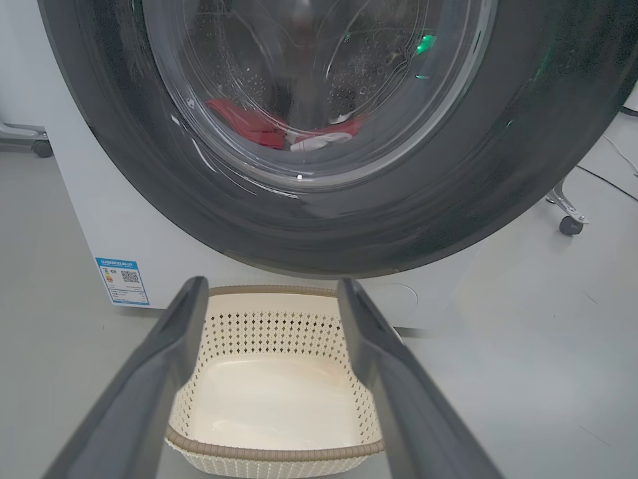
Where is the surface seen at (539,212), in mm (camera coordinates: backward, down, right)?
(-1118, -84, 706)

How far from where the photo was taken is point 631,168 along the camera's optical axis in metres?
1.606

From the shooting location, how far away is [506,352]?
0.633 metres

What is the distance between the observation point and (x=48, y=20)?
0.890 ft

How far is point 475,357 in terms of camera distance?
613 millimetres

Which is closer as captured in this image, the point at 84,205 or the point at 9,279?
the point at 84,205

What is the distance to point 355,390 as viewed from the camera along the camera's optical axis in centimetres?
49.2

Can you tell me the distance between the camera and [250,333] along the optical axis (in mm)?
505

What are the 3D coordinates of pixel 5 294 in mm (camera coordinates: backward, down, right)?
(-544, 105, -606)

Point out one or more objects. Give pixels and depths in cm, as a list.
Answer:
- clothes (246, 126): 39.8 cm
- small blue label (121, 280): 50.1 cm
- washing machine door (119, 153): 34.2 cm
- white washing machine (119, 227): 43.7 cm

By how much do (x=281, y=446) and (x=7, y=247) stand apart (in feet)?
2.442

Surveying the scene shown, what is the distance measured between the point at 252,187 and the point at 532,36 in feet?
0.969

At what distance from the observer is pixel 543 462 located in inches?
18.74

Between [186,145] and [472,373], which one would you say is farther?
[472,373]

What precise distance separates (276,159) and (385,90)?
14.8cm

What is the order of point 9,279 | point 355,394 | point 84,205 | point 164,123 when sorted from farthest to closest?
point 9,279 → point 355,394 → point 84,205 → point 164,123

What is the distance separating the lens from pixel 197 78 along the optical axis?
0.359 metres

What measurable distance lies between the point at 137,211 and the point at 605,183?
1.738m
